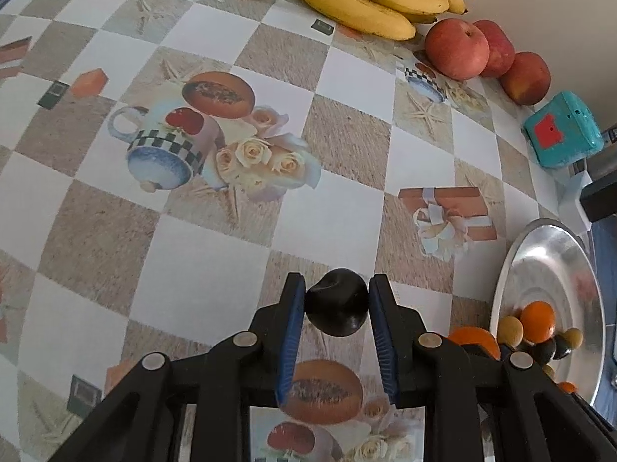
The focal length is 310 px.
> Which side of the orange at (x=537, y=316), left or right from the camera's view, can a gripper come in from sideways with no risk of bumping the dark fruit at (x=337, y=303)?
right
> If the dark fruit at (x=337, y=303) were picked up and set down right beside the orange at (x=537, y=316), would it have moved mostly away from the camera or toward the camera?
away from the camera
> After an up-down flip of the picture, where would the orange at (x=537, y=316) sit relative to the dark fruit at (x=337, y=303): left or right?
right
> If both were identical tools, which would look smaller to this wrist camera, the orange at (x=537, y=316) or the dark fruit at (x=337, y=303)?
the orange
